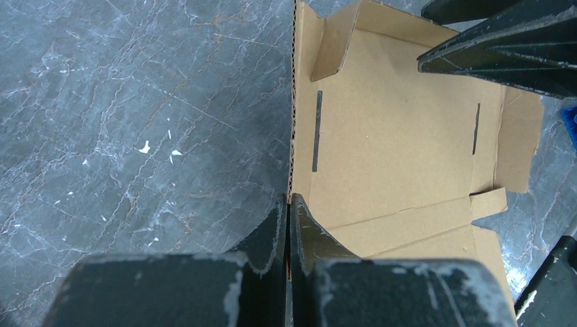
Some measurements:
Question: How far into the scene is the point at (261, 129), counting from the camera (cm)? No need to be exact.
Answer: Roughly 27cm.

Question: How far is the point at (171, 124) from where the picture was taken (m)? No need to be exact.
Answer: Looks like 0.25m.

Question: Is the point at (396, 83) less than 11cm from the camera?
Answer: no

